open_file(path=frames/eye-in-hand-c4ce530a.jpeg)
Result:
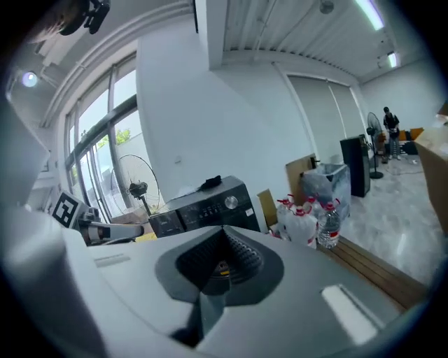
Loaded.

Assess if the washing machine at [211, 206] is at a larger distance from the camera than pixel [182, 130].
no
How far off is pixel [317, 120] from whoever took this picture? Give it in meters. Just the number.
1.52
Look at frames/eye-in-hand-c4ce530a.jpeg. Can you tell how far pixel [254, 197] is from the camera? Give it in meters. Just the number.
1.24
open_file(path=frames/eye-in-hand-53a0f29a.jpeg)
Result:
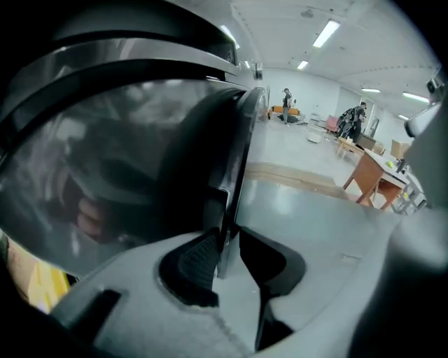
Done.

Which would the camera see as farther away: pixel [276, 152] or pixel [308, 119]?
pixel [308, 119]
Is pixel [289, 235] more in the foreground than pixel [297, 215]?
yes
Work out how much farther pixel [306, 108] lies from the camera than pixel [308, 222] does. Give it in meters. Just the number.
3.33
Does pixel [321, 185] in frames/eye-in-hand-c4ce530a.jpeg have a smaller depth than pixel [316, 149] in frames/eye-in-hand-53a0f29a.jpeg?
yes
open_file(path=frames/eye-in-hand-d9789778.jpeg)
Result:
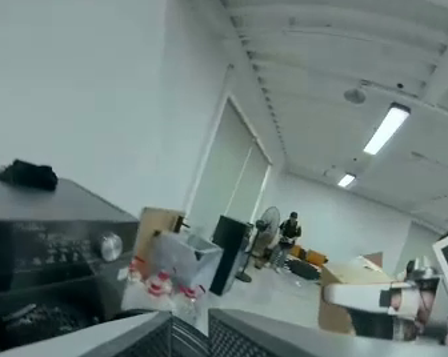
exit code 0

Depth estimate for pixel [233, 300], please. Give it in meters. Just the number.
2.44
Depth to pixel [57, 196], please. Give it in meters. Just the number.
0.43
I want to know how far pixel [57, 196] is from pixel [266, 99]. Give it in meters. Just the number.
3.19
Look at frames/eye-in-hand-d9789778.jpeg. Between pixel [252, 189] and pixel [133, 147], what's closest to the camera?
pixel [133, 147]
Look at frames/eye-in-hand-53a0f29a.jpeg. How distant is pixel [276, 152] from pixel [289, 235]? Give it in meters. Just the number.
1.83
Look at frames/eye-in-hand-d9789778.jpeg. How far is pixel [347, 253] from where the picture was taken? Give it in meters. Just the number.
5.06
